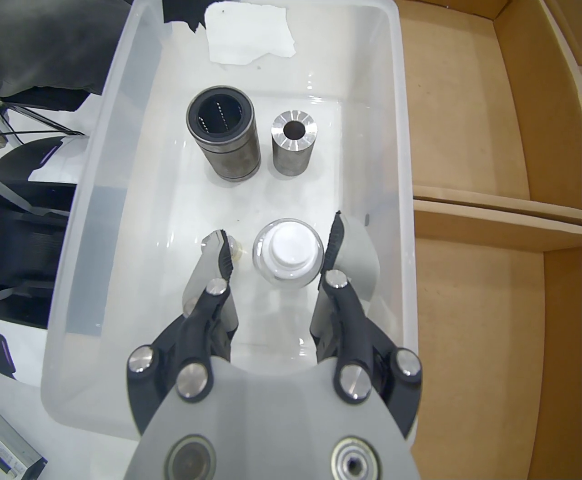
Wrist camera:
The silver cylinder @ (293,142) is at a depth of 177 millimetres.
Point (440,439) is at a depth of 183 millimetres.
The dark cylinder @ (224,136) is at a depth of 158 millimetres.
